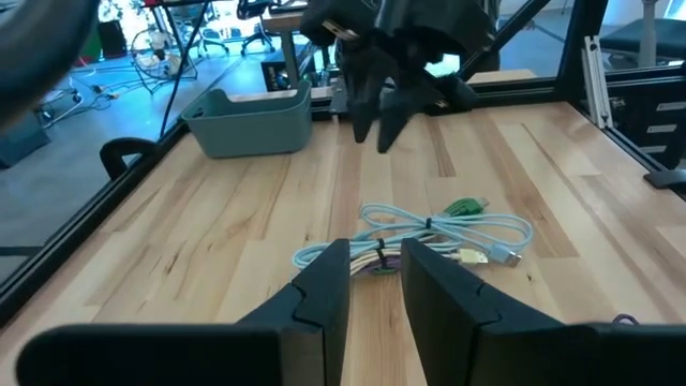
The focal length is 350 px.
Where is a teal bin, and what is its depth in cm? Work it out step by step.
Position in the image: (253, 128)
Edge pixels: (189, 127), (310, 115)
Size in pixels = √((310 − 189)² + (127 − 115)²) = 122 px
True size ≈ 20.1 cm
Distance = focal length × true size ÷ size in pixels = 350 × 20.1 ÷ 122 = 57.7 cm
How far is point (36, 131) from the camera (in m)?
3.22
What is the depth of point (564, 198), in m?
0.42
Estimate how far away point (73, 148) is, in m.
3.09
